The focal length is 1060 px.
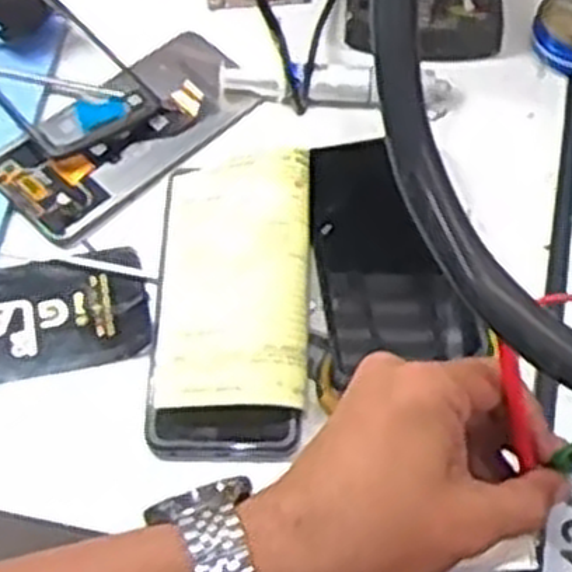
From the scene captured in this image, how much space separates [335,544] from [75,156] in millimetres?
287

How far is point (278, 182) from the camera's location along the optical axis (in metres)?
0.56

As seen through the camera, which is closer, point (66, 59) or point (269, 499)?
point (269, 499)

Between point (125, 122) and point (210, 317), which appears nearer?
point (210, 317)

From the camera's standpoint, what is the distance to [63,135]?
2.017 feet

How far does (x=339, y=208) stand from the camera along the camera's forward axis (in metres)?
0.82

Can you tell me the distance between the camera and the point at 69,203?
59.0 cm

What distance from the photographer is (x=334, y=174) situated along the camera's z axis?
2.645 ft

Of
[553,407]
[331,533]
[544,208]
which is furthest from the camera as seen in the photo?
[544,208]

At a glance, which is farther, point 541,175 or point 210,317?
point 541,175

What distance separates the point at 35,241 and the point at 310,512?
0.24 metres

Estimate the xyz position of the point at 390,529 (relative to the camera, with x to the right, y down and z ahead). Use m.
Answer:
(0.042, 0.097, 0.421)

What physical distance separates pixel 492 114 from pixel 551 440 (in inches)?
9.44

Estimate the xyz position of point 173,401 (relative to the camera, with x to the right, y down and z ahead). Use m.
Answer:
(-0.054, 0.055, 0.513)

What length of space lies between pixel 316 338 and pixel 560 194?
0.17 meters

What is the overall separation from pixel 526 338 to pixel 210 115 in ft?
1.11

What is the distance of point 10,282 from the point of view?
57.3 centimetres

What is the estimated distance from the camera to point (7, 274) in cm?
57.5

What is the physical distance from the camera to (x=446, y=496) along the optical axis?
0.42 metres

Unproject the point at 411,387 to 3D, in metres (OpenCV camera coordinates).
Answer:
(0.051, 0.041, 0.428)

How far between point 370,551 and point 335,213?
0.43 meters

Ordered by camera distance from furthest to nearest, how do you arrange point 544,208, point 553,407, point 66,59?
point 66,59, point 544,208, point 553,407

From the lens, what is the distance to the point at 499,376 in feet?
1.46
